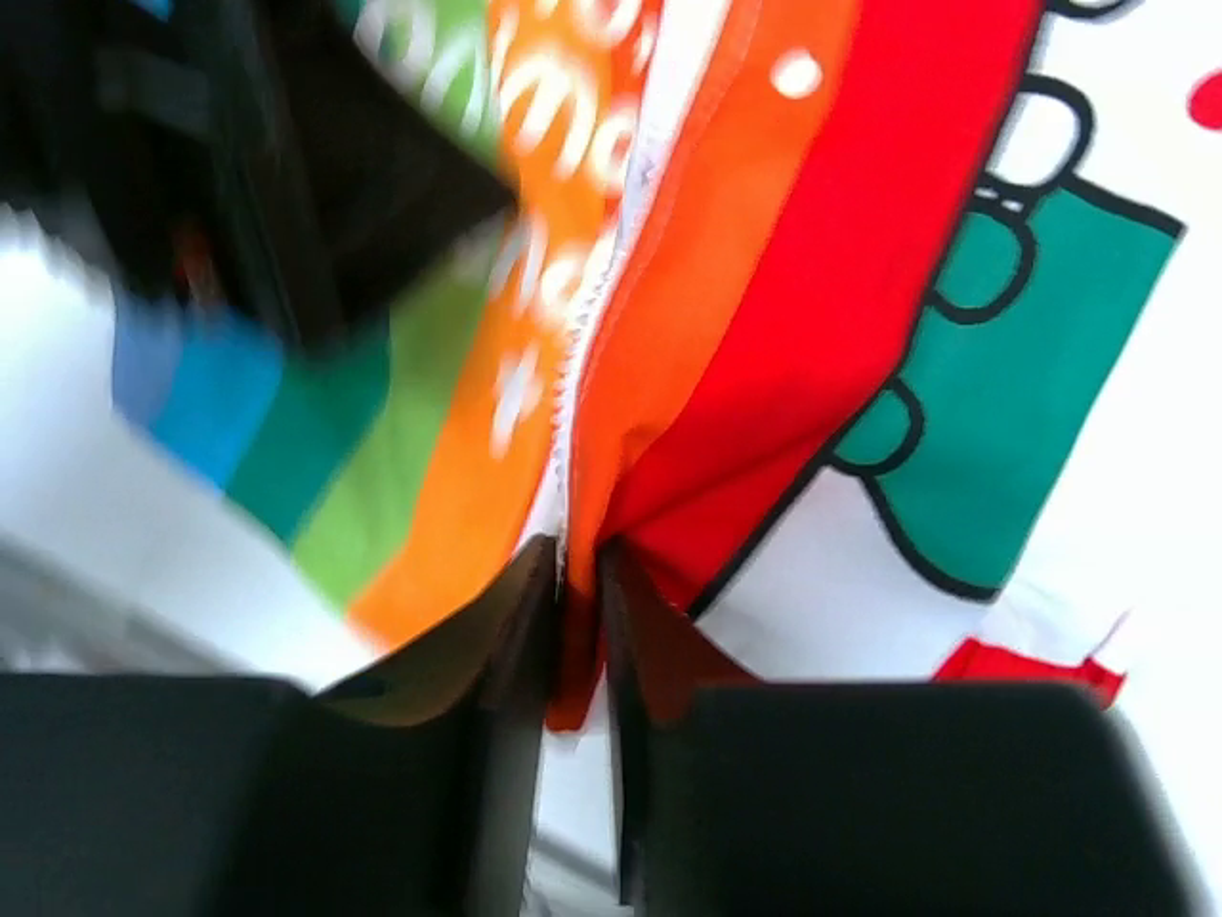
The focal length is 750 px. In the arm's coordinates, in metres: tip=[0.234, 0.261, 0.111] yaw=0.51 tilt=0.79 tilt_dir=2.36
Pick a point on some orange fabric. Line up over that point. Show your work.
Orange fabric: at (745, 138)
Going straight down, the gripper lands at: (672, 482)
Error right in the image: about 0.025 m
Error up in the image: about 0.092 m
Image right, in the arm's axes = (cos(yaw), sin(yaw)) = (cos(0.51), sin(0.51)) = (0.873, 0.488)
Image up, in the arm's axes = (-sin(yaw), cos(yaw)) = (-0.488, 0.873)
Move = error right * image right + error up * image up = 0.025 * (0.873, 0.488) + 0.092 * (-0.488, 0.873) = (-0.023, 0.093) m
Target = tip + move = (0.234, 0.261) + (-0.023, 0.093) = (0.211, 0.354) m
Length of the move = sqrt((-0.023)^2 + 0.093^2) = 0.096 m
Lined up already (within 0.02 m)? 0.096 >= 0.02, so no
